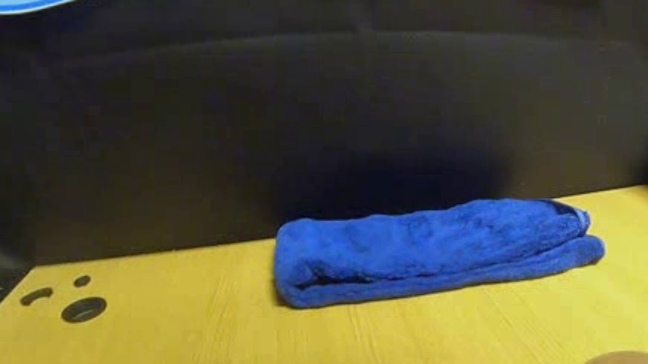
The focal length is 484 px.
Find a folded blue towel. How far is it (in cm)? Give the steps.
Pixel: (435, 248)
Edge pixels: (273, 267), (589, 233)
Apparent span = sqrt((589 - 273)^2 + (267 - 233)^2) = 318 px
Real span: about 34.4 cm
Depth = focal length * real span / apparent span = 484 * 34.4 / 318 = 52.4 cm
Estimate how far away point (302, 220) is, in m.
0.592
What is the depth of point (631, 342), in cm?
35.1
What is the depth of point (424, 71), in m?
0.504
